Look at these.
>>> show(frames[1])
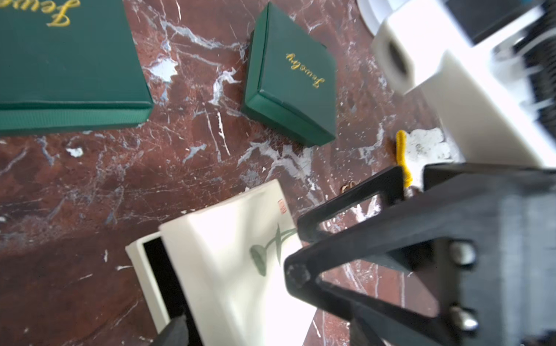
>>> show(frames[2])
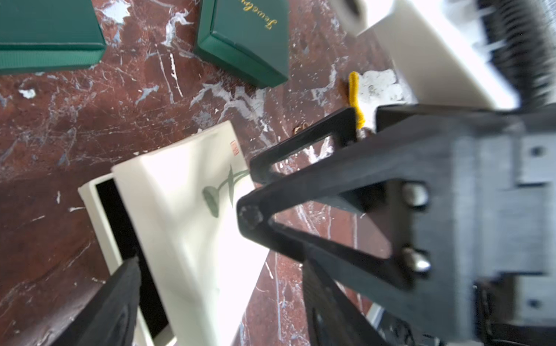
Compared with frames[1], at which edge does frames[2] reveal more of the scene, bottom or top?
bottom

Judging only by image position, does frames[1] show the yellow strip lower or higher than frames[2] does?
lower

